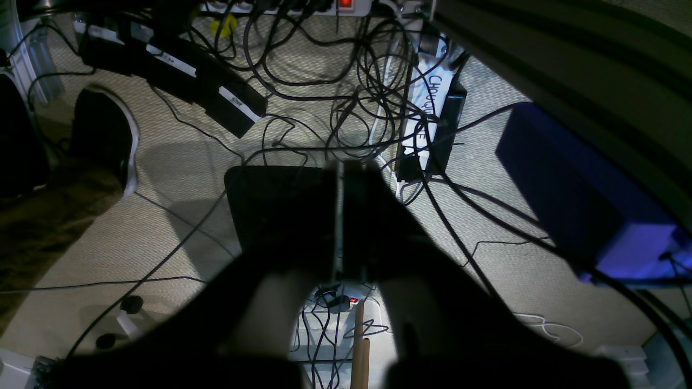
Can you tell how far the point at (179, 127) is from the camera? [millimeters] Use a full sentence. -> From where the picture was taken, the point at (179, 127) is about 728 mm away.
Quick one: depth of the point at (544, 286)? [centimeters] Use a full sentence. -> The estimated depth of the point at (544, 286) from the camera is 107.2 cm.
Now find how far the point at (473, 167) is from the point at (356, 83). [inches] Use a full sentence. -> Going straight from the point at (356, 83) to the point at (473, 167) covers 14.9 in.
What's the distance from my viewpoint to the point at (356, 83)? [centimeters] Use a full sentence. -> The estimated depth of the point at (356, 83) from the camera is 63.8 cm.
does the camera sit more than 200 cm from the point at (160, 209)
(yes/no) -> no
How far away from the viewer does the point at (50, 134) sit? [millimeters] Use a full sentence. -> From the viewpoint of this photo, the point at (50, 134) is 713 mm away.
